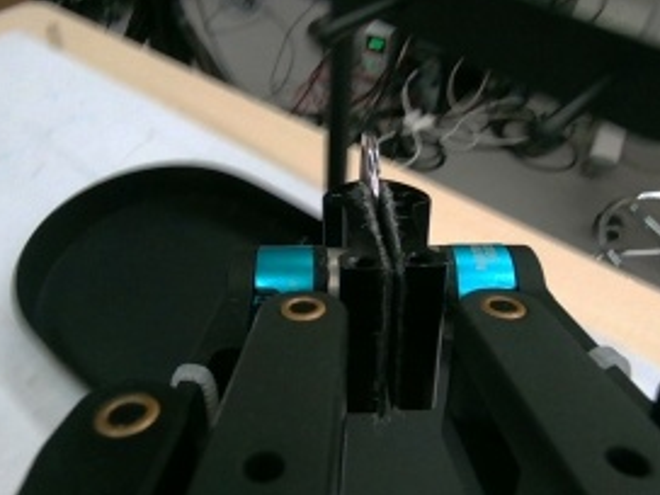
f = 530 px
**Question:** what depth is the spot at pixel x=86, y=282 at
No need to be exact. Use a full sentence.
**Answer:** From the lens, the spot at pixel x=86, y=282 is about 311 mm away.

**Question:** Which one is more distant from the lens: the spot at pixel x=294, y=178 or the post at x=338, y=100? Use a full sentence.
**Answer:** Looking at the spot at pixel x=294, y=178 and the post at x=338, y=100, the one further back is the spot at pixel x=294, y=178.

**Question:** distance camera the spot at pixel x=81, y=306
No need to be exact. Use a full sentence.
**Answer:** The spot at pixel x=81, y=306 is at a depth of 300 mm.

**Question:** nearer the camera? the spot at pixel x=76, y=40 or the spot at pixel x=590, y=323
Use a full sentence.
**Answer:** Looking at the spot at pixel x=76, y=40 and the spot at pixel x=590, y=323, the camera sits closer to the spot at pixel x=590, y=323.

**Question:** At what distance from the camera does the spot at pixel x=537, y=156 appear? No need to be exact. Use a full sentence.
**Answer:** The photo places the spot at pixel x=537, y=156 at a depth of 1390 mm.

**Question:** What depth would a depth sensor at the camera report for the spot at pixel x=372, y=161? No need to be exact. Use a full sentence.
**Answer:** The z-distance from the camera to the spot at pixel x=372, y=161 is 112 mm.

